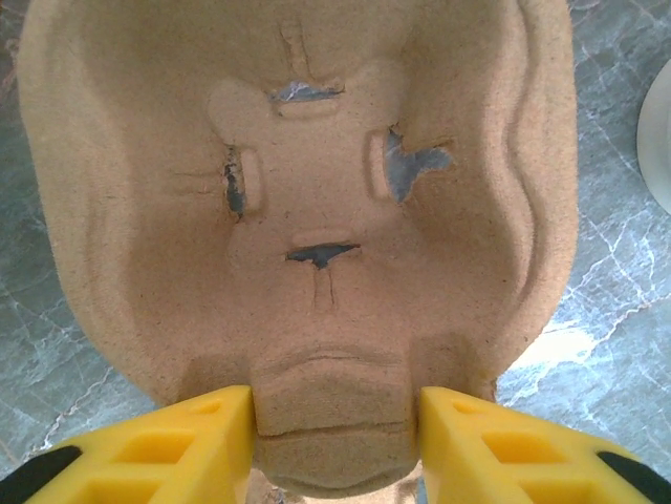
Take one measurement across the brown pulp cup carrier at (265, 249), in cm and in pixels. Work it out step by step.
True span ~ 10.3 cm
Edges: (53, 249), (574, 249)
Apparent span = 574 - 53 = 521 px
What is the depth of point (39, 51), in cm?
7.8
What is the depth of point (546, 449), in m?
0.066
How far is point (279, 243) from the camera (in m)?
0.120
